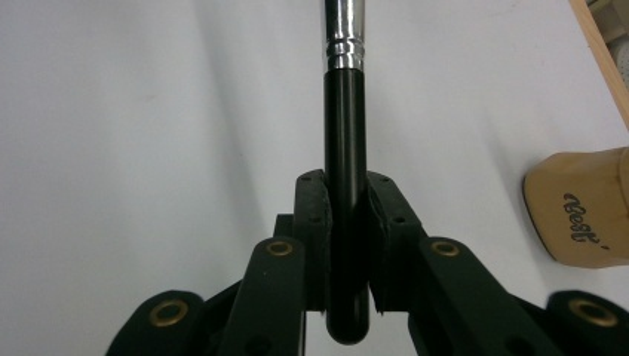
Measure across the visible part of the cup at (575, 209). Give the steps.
Physical span ≈ 7.9 cm
Opposite edges: (575, 153), (575, 266)
Apparent span = 266 - 153 = 113 px
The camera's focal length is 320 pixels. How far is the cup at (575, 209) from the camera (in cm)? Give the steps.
Distance = focal length · physical span / apparent span = 320 · 7.9 / 113 = 22.4 cm
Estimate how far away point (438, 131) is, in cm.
22.7
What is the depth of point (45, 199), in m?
0.134
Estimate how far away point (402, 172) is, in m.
0.207
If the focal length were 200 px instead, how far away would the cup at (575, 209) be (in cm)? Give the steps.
Distance = focal length · physical span / apparent span = 200 · 7.9 / 113 = 14.0 cm
